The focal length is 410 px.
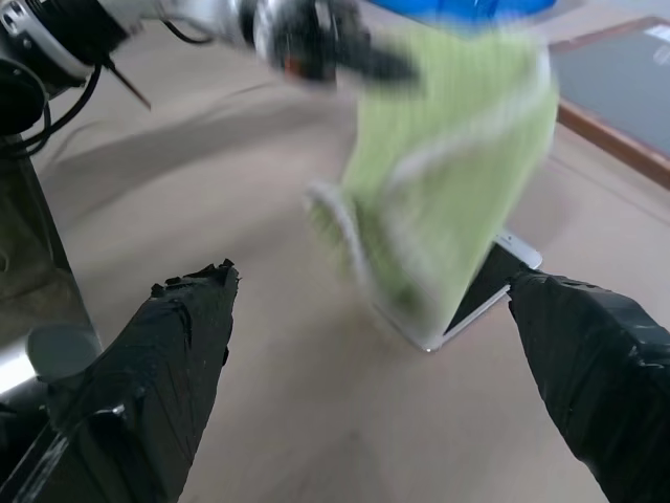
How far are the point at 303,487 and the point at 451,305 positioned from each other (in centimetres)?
11.8

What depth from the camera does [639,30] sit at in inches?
19.04

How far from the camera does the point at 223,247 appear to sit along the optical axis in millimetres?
283

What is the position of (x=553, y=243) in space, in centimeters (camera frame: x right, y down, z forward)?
(14.8, -0.5, 27.1)

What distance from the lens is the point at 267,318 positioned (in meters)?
0.246

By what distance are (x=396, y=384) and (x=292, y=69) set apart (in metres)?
0.197

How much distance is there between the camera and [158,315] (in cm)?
7.1

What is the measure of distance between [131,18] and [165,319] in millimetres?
305

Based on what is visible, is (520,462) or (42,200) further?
(42,200)

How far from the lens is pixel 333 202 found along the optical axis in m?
0.217

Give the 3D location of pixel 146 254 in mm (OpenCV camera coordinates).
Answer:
(-126, 2, 282)

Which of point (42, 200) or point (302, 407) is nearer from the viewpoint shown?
point (302, 407)

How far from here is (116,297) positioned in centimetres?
26.1

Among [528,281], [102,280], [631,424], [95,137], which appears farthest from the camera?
[95,137]

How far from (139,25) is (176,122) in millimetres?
94

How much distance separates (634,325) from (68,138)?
43.2 cm

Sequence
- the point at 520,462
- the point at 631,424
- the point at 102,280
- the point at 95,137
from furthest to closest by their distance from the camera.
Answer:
the point at 95,137
the point at 102,280
the point at 520,462
the point at 631,424

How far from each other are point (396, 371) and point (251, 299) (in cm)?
9.7

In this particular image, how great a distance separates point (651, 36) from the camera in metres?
0.472

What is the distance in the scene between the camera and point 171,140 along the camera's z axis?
14.39 inches

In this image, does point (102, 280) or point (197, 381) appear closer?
point (197, 381)

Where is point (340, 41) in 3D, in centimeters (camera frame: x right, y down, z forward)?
(0.7, -12.4, 24.2)

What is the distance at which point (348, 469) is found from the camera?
192 millimetres
